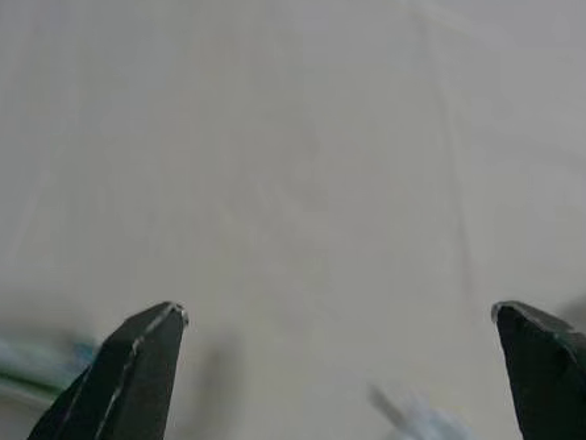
Estimate how far from the lens pixel (x=545, y=407) is. Report lengths in centimeters. A rough figure will do. Spell it out. Nine centimetres.
Find out if pixel (x=70, y=190) is farther than 20 centimetres from the camera
Write 1 for yes and 0 for no. 1
Range to pixel (x=254, y=49) (centimeters)? A rough figure will do. Spell it out. Thirty-eight centimetres.
Is pixel (x=399, y=289) more than 65 centimetres from where the picture was taken? Write 1 for yes and 0 for no. 0
